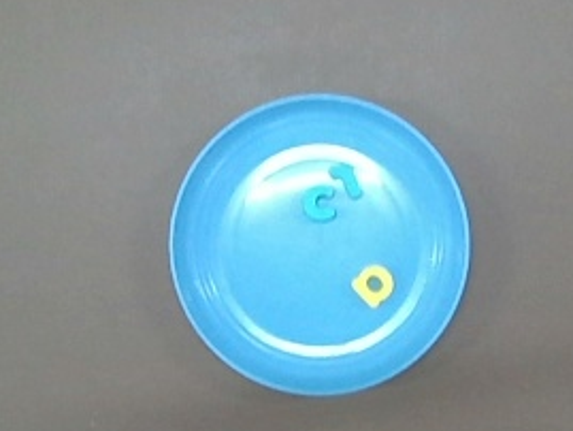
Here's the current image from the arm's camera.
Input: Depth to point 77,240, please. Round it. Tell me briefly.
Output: Along the camera's viewing axis, point 77,240 is 23 inches out.
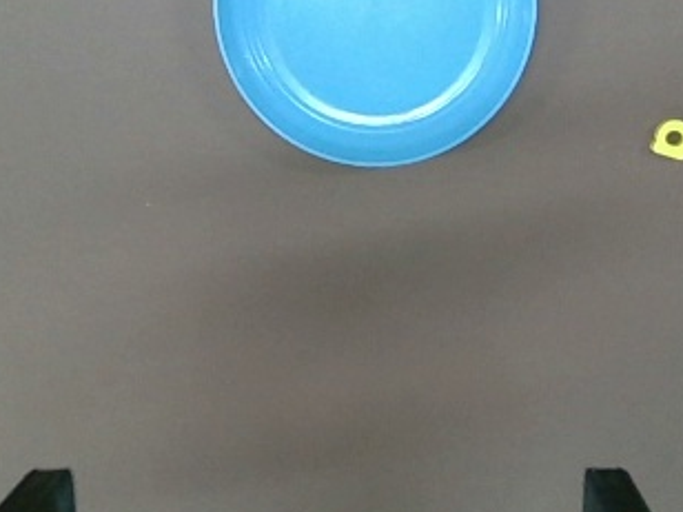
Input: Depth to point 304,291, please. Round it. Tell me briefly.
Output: Along the camera's viewing axis, point 304,291 is 24 inches out.
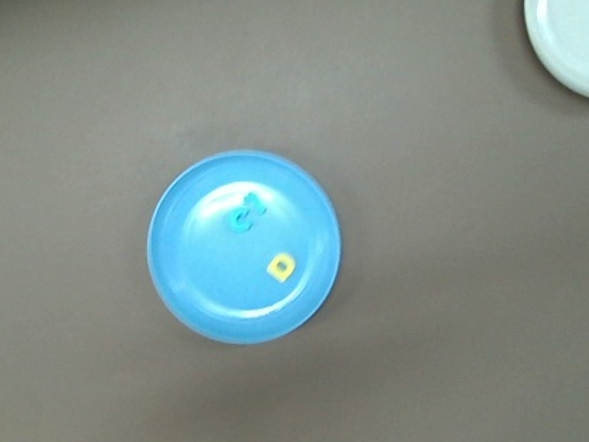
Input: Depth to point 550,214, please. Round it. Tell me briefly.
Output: Along the camera's viewing axis, point 550,214 is 24 inches out.
